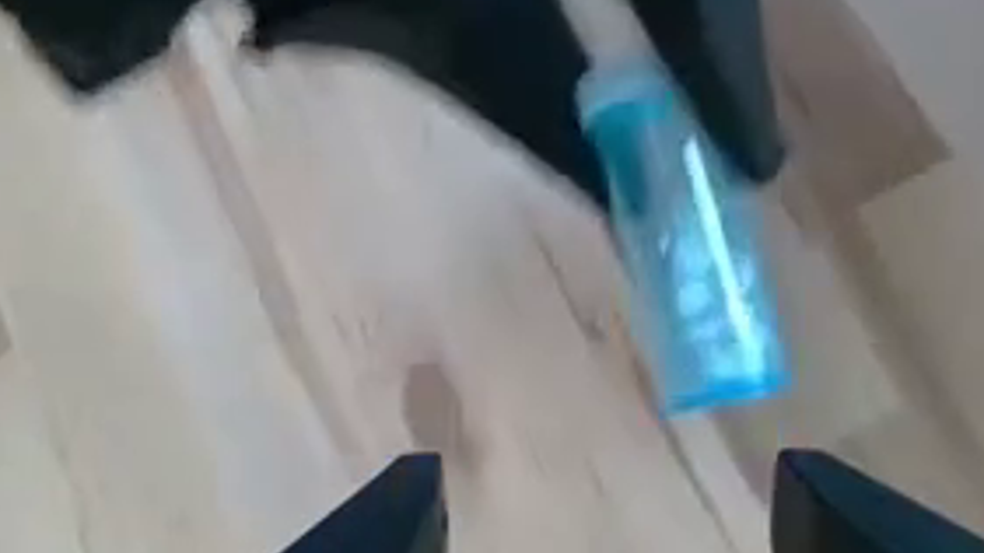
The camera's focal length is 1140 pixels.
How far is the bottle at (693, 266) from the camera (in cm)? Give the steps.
Physical size ≈ 6.1 cm
Edges: (641, 63), (729, 405)
Size in pixels = sqrt((729 - 641)^2 + (405 - 63)^2) = 353 px
Depth = focal length * physical size / size in pixels = 1140 * 6.1 / 353 = 19.7 cm
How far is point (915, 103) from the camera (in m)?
0.296
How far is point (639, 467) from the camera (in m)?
0.293
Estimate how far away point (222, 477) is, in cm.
32.6
